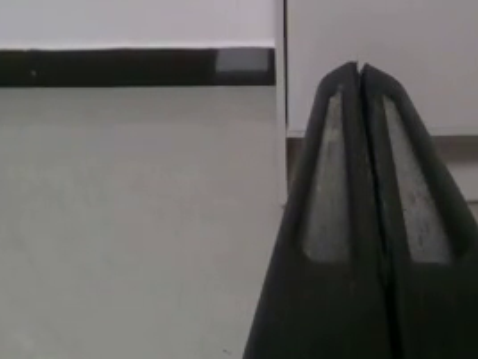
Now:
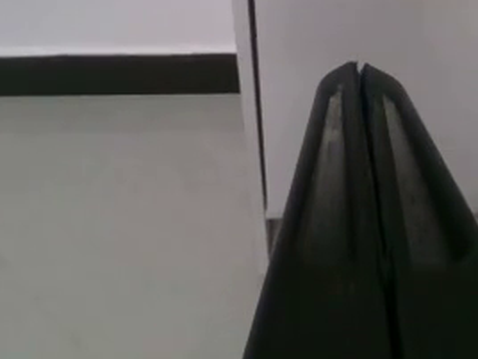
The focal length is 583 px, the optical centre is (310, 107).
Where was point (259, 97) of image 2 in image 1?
[291, 17]
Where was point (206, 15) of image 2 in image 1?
[237, 14]
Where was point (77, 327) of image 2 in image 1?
[136, 244]
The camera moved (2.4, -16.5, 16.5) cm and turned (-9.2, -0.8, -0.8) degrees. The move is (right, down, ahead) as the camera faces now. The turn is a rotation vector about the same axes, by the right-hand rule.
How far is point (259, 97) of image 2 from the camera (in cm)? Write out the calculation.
Match in image 1: (291, 17)
Lens distortion: small
With the camera's turn undone = (291, 17) rotated by (9.2, 0.8, 0.8) degrees = (301, -82)
Parallax in y = -82 - 97 = -179 px
Pixels from centre = -82 - 107 = -189 px
Depth = (focal length × move down - pixels from centre × move ahead) / parallax = (583 × (-16.5) - (-189) × 16.5) / (-179) = (-9619.5 - (-3118.5)) / (-179) = -6501 / (-179) = 36.3 cm
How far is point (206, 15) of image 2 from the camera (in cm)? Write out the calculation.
Match in image 1: (237, 14)
Lens distortion: small
With the camera's turn undone = (237, 14) rotated by (9.2, 0.8, 0.8) degrees = (245, -86)
Parallax in y = -86 - 15 = -101 px
Pixels from centre = -86 - 107 = -193 px
Depth = (focal length × move down - pixels from centre × move ahead) / parallax = (583 × (-16.5) - (-193) × 16.5) / (-101) = (-9619.5 - (-3184.5)) / (-101) = -6435 / (-101) = 63.7 cm
